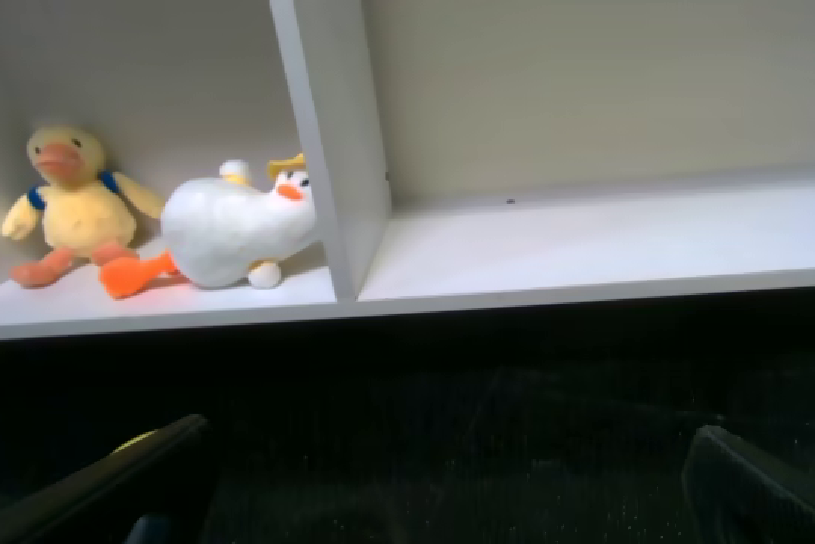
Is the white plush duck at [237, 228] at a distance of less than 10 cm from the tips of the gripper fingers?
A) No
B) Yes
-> A
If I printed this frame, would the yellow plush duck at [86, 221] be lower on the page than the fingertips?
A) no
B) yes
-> A
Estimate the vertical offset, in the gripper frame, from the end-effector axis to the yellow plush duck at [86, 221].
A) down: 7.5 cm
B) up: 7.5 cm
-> A
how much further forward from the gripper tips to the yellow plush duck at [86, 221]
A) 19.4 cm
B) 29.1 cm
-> B
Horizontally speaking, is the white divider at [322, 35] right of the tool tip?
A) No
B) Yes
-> A
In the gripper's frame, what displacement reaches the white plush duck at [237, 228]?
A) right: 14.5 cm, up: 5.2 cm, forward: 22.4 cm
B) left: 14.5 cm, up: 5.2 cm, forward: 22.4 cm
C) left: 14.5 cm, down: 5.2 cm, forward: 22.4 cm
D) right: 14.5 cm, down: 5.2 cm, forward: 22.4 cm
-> C
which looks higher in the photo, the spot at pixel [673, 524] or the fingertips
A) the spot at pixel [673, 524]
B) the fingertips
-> B
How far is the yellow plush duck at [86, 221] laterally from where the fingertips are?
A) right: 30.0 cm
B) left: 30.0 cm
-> B
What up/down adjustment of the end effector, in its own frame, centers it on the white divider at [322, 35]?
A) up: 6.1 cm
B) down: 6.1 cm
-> A
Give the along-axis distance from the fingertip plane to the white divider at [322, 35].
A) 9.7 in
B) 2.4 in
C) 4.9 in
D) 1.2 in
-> A
